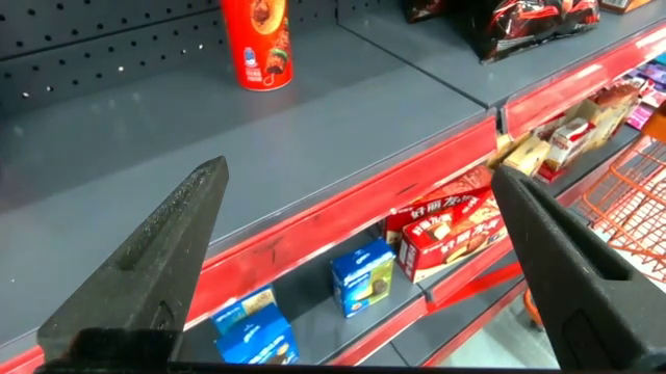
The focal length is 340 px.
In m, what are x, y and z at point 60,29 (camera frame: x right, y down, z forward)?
(-0.272, -0.165, 0.341)

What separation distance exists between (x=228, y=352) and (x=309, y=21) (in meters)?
0.476

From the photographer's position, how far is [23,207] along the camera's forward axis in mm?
271

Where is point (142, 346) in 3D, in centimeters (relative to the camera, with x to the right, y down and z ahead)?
(-3.7, 3.0, 6.7)

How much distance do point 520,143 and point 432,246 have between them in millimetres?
322

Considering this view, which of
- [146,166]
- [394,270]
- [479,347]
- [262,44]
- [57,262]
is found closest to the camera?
[57,262]

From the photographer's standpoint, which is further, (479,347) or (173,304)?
(479,347)

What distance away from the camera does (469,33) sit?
47.4 centimetres

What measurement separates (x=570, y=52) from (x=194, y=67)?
470 mm

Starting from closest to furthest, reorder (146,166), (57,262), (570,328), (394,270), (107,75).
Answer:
(570,328), (57,262), (146,166), (107,75), (394,270)

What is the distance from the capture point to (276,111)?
0.353 meters

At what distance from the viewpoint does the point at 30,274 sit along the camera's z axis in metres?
0.228

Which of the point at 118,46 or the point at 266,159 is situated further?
the point at 118,46

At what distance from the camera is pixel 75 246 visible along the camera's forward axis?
24.3 cm

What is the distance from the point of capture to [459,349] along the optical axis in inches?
42.69

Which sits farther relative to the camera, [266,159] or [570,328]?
[266,159]

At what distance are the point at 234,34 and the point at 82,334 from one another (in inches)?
13.01

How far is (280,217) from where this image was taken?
10.08 inches

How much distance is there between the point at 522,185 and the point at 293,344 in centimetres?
49.5

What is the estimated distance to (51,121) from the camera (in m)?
0.353

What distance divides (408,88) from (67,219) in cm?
33.8

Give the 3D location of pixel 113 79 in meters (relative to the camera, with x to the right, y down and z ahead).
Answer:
(-0.251, -0.132, 0.392)

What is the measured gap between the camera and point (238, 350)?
46.7cm
